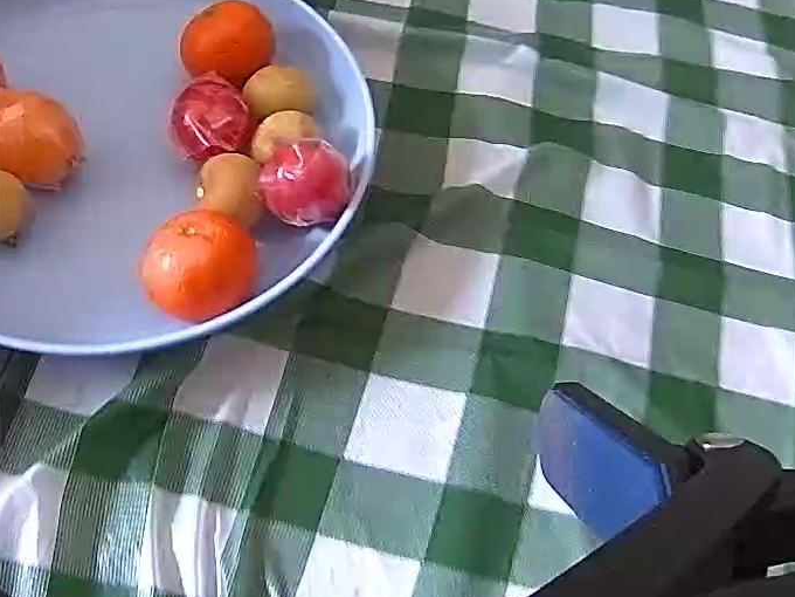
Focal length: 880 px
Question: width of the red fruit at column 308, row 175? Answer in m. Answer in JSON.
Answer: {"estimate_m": 0.030}

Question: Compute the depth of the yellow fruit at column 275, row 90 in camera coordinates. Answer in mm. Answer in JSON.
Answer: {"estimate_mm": 331}

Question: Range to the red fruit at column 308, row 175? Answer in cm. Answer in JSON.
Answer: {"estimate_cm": 28.7}

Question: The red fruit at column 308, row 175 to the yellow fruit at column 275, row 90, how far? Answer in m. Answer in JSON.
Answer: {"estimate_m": 0.055}

